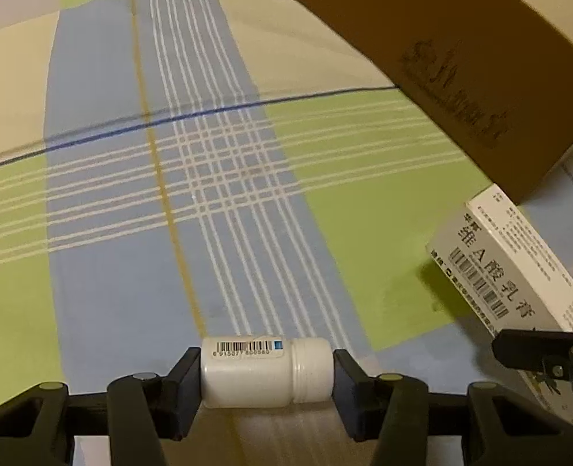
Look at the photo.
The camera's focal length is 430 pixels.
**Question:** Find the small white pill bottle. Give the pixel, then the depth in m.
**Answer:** 266,372, 0.13 m

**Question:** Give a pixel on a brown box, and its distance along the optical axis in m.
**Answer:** 453,43, 0.24 m

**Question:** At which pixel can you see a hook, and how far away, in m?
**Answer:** no hook visible

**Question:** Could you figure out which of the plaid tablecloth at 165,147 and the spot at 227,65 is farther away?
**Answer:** the spot at 227,65

